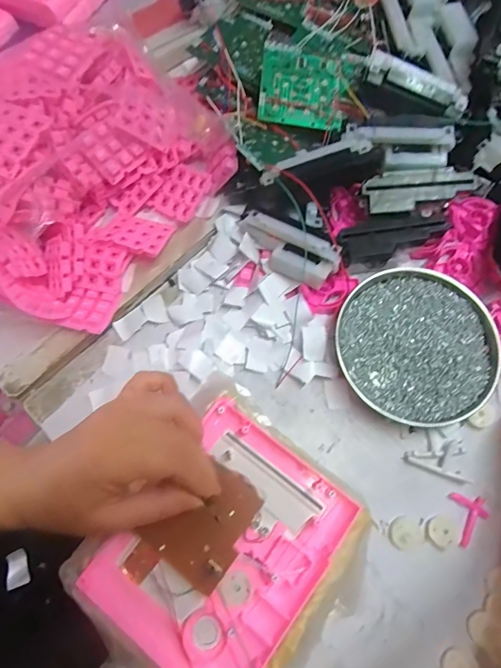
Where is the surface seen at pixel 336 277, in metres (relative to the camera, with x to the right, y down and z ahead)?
(0.079, -0.052, 0.382)

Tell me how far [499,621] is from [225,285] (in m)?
0.34

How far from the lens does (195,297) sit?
0.40 meters

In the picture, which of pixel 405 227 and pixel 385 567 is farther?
pixel 405 227

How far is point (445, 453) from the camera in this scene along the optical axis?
346 millimetres

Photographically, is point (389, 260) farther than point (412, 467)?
Yes

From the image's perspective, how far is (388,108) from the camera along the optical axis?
1.235 feet

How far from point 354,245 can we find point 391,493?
0.695 feet

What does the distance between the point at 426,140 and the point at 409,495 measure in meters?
0.30

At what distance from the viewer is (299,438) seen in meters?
0.36

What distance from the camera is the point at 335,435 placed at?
358 millimetres

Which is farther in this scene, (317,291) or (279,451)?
(317,291)

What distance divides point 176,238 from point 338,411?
21.9 centimetres

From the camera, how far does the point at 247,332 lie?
38.0 centimetres

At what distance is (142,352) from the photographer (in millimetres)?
377

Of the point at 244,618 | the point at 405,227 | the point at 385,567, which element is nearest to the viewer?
the point at 244,618

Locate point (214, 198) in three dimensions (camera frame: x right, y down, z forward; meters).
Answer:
(-0.035, -0.134, 0.414)

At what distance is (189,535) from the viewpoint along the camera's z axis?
302 mm

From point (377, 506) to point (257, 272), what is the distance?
0.23 m

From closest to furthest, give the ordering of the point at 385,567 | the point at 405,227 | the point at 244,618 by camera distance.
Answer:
the point at 244,618
the point at 385,567
the point at 405,227

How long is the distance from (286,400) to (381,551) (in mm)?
140

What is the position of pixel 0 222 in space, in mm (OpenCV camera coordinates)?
(-201, -90, 336)

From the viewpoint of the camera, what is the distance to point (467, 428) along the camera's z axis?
0.36 m
